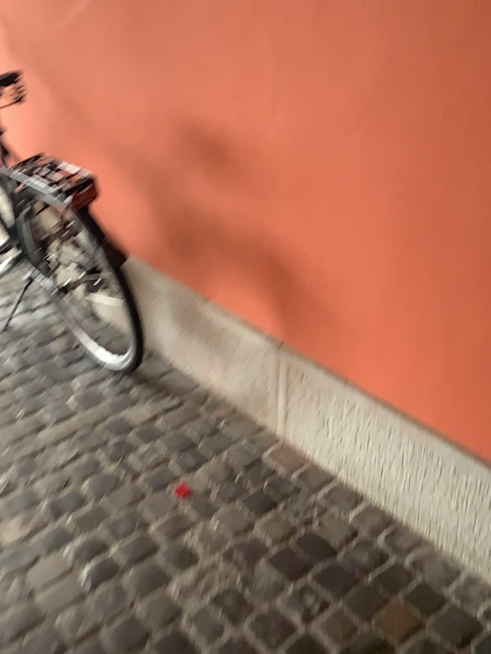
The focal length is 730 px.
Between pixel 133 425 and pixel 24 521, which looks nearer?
pixel 24 521

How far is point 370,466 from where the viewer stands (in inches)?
77.4

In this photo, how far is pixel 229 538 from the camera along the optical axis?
1918 millimetres

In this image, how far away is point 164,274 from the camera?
7.94 feet

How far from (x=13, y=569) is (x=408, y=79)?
4.85 ft

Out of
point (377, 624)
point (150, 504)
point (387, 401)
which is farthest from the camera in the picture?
point (150, 504)

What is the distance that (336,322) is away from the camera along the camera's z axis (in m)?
1.90

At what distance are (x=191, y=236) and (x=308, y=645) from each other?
3.90 feet

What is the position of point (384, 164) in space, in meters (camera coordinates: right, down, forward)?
(0.30, -0.36, 1.61)

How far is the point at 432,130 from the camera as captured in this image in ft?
4.86

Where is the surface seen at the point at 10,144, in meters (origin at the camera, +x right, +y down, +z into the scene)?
(-0.93, -0.72, 2.81)

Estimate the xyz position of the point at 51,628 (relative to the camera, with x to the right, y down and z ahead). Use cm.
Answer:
(-45, 69, 168)

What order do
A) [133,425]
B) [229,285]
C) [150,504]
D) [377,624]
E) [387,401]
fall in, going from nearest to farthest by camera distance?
[377,624] < [387,401] < [150,504] < [229,285] < [133,425]

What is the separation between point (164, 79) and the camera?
2071mm

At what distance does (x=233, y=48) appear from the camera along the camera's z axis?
1.82 meters

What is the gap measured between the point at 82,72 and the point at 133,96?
29 cm

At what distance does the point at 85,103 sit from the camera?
7.97 ft

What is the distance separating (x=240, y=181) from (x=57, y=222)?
2.46ft

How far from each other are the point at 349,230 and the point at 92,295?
96 cm

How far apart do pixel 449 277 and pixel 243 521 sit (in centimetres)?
86

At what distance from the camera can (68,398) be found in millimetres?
2450

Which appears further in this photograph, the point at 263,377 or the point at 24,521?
the point at 263,377

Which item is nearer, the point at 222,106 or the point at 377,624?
the point at 377,624
